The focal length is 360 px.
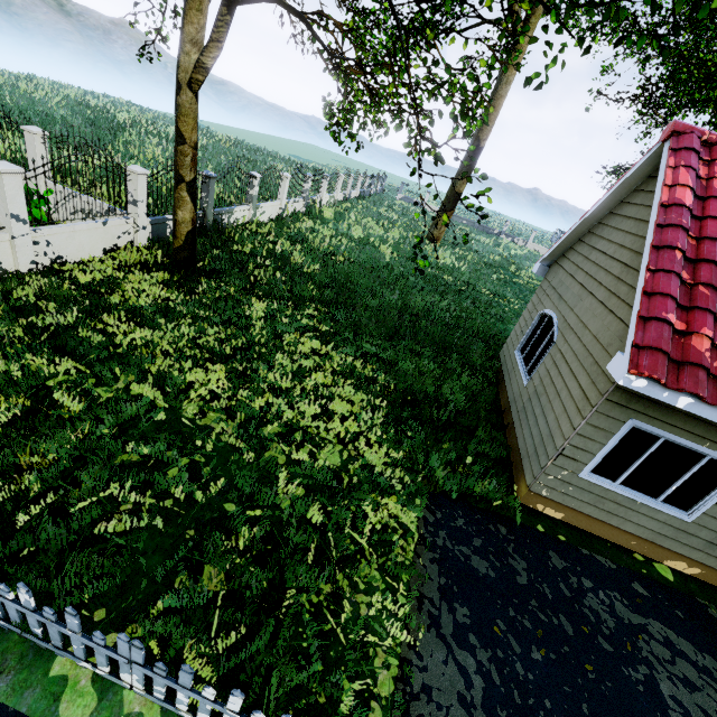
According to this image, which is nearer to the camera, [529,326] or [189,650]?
[189,650]

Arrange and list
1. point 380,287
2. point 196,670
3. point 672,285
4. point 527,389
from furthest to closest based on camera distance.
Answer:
point 380,287 → point 527,389 → point 672,285 → point 196,670

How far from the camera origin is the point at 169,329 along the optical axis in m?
7.95

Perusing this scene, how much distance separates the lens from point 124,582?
4.11 m

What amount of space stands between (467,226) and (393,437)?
39815 millimetres

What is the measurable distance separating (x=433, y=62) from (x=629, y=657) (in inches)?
370

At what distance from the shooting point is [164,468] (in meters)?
5.41

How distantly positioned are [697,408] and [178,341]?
29.0 feet

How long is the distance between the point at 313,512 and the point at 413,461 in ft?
7.67

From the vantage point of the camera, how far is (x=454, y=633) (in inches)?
181

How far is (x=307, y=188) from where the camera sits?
839 inches

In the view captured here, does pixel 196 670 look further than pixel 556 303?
No

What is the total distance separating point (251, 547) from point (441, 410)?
4.92m

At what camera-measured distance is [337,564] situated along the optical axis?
4.61 metres

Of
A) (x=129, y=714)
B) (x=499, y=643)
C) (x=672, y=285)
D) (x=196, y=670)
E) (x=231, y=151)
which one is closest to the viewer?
(x=129, y=714)

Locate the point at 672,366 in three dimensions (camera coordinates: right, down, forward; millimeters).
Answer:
(4307, 115, 4914)

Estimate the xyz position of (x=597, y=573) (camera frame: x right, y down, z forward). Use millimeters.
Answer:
(4021, 3607, 6027)

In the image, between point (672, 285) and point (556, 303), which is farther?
point (556, 303)

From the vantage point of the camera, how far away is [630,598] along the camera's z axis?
580 cm

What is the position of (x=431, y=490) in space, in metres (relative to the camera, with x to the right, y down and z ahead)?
(1.31, 2.35, 6.40)

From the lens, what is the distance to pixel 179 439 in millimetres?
5633

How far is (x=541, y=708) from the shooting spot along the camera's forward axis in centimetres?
420

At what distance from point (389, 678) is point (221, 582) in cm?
212
